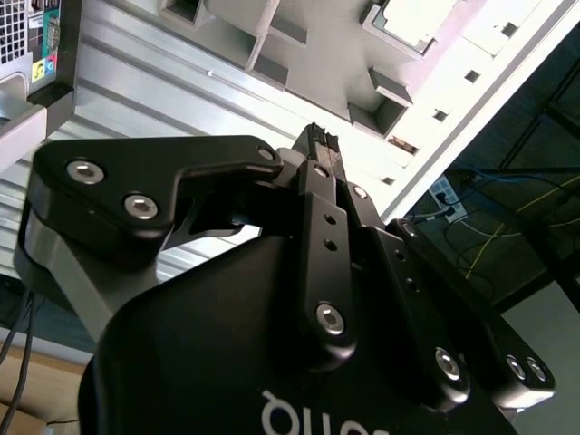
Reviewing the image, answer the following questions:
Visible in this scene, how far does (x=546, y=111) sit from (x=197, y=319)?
1.368 metres

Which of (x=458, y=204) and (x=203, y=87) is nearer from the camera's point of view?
(x=203, y=87)

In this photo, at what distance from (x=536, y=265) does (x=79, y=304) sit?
6.068 feet

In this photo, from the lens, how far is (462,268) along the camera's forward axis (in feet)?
5.179

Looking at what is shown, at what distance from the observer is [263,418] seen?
0.186 feet

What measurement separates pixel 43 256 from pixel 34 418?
1336mm

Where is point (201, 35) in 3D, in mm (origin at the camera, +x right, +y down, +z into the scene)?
(-69, -145, 287)

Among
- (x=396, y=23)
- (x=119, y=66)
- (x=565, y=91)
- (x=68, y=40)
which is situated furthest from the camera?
(x=565, y=91)

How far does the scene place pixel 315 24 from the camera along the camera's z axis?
27.6 centimetres

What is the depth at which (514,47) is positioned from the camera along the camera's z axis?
0.283 metres

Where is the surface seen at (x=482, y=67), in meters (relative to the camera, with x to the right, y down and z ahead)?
(0.161, -0.123, 0.295)

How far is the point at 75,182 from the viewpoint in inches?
2.80

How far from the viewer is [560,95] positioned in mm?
1081

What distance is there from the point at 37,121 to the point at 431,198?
1.329 m

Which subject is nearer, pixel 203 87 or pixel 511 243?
pixel 203 87

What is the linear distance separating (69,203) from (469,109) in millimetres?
334

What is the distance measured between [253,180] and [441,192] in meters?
1.362

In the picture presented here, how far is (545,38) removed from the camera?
278 millimetres

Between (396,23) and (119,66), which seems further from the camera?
(119,66)

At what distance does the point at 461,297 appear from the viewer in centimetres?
10.6

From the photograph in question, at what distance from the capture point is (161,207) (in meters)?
0.077

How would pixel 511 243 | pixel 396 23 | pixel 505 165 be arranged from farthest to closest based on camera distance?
pixel 511 243 > pixel 505 165 > pixel 396 23

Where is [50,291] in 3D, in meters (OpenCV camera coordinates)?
(-0.058, 0.018, 0.087)
